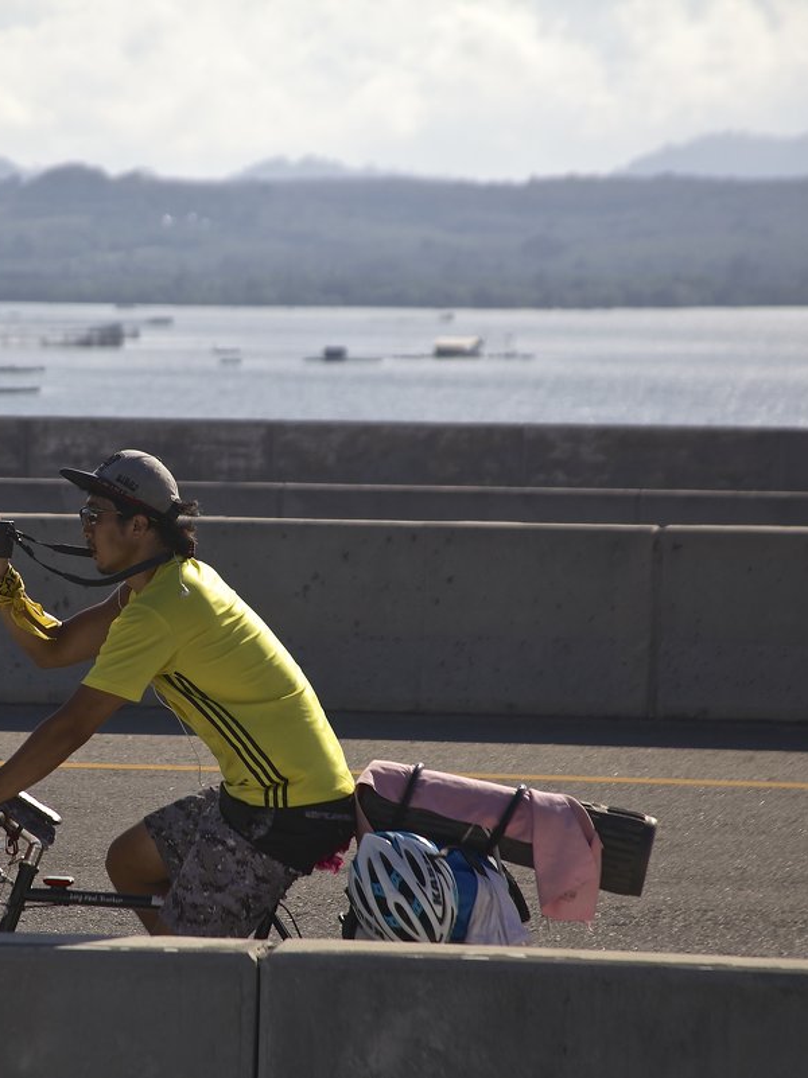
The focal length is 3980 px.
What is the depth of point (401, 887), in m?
9.477
